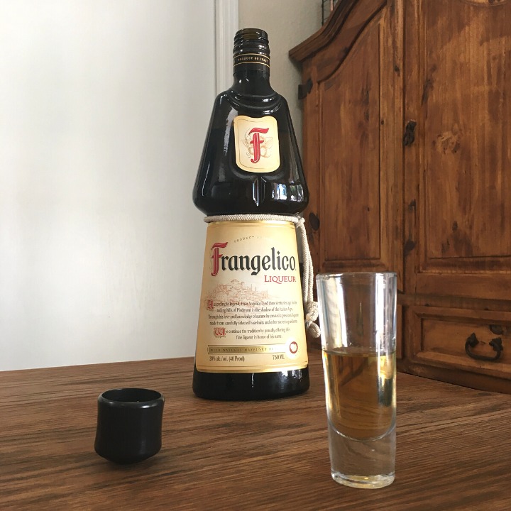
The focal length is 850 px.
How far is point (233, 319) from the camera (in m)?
0.64
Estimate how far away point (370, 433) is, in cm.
45.6
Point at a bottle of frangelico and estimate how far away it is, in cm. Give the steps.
Position in the image: (250, 244)
Edge pixels: (250, 28), (250, 397)
Span in pixels = 397 - 28 = 369 px
Physical span: about 28.3 cm
Depth = focal length * physical span / span in pixels = 850 * 28.3 / 369 = 65.2 cm
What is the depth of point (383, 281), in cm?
44.8
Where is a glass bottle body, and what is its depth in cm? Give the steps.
Position in the image: (250, 199)
Edge pixels: (250, 65), (250, 397)
Span in pixels = 397 - 65 = 332 px
Physical span: about 25.8 cm
Depth = focal length * physical span / span in pixels = 850 * 25.8 / 332 = 66.1 cm
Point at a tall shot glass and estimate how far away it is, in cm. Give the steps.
Position in the image: (360, 374)
Edge pixels: (356, 274), (365, 487)
Span in pixels = sqrt((365 - 356)^2 + (487 - 274)^2) = 213 px
Physical span: about 11.5 cm
Depth = focal length * physical span / span in pixels = 850 * 11.5 / 213 = 45.9 cm
